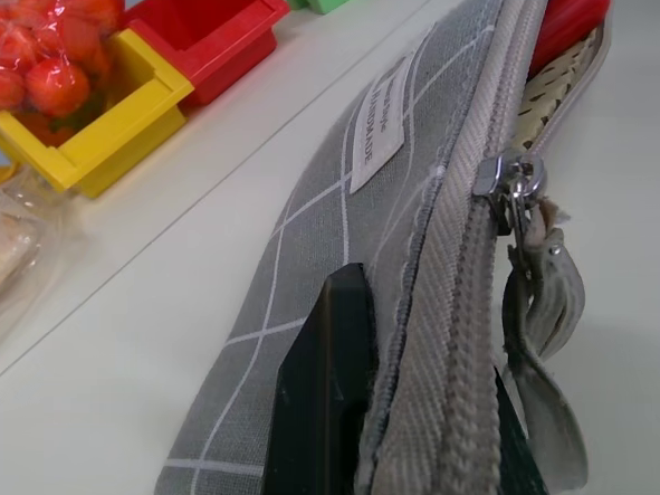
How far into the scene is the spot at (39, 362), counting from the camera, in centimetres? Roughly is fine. It's 21 cm away.
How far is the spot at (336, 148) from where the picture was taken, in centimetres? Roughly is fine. Around 15 cm.
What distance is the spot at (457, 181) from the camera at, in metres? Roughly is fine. It's 0.07 m away.
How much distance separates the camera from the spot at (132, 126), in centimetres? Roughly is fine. About 32 cm from the camera.
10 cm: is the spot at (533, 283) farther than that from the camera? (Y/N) N
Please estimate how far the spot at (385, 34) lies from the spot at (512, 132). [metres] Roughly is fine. My estimate is 0.28 m.
